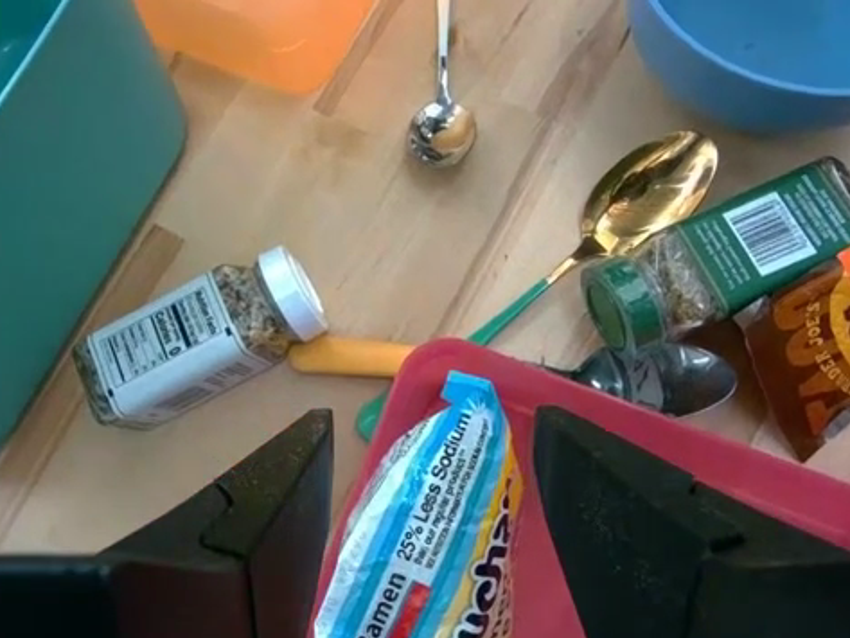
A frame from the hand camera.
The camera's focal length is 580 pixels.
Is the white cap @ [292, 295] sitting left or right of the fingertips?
Left.
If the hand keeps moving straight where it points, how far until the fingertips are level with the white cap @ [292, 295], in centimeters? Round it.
14 cm.
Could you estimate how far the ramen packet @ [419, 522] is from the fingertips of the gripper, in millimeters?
59 mm.
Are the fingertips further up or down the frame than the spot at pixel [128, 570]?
Up.
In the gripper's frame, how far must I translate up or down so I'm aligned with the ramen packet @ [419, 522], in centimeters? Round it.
5 cm down.
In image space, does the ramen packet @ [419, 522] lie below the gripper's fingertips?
Yes.
